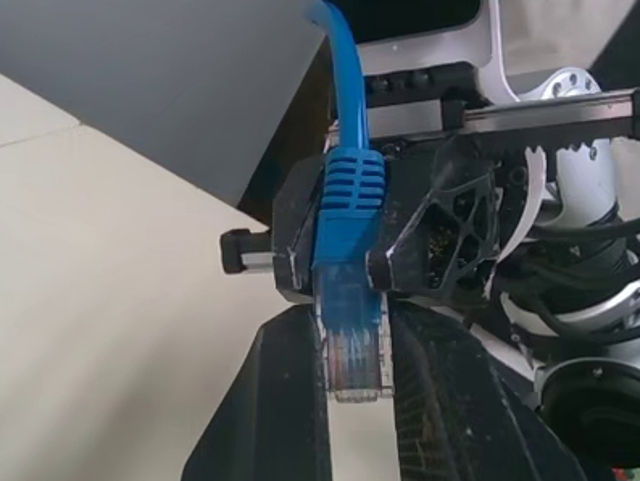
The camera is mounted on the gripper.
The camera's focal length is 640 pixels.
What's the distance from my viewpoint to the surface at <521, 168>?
20.5 centimeters
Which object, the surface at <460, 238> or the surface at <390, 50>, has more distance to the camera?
the surface at <390, 50>
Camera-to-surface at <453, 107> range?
16.5 centimeters
